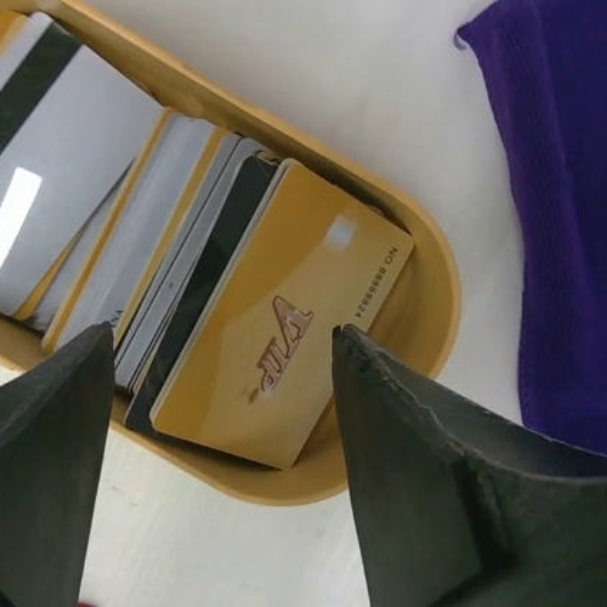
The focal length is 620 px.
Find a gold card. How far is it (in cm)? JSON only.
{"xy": [308, 281], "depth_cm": 18.5}
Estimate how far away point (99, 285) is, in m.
0.20
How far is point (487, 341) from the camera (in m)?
0.22
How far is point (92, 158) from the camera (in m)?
0.20
